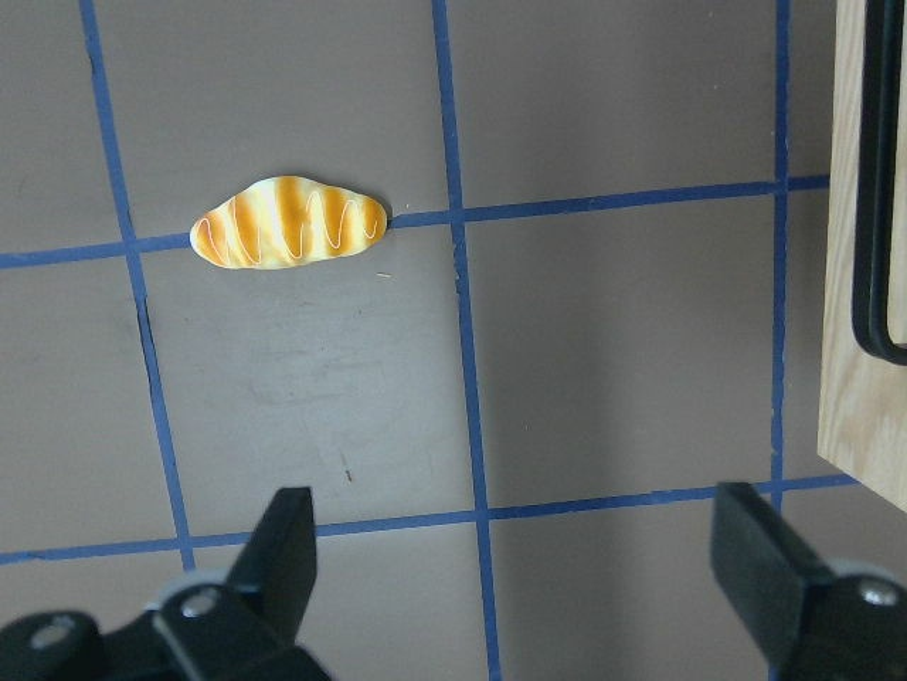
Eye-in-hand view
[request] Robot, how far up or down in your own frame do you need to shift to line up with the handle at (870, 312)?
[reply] up by 17 millimetres
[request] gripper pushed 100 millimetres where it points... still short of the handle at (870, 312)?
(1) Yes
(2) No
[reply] 1
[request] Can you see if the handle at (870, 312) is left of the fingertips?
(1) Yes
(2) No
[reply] 2
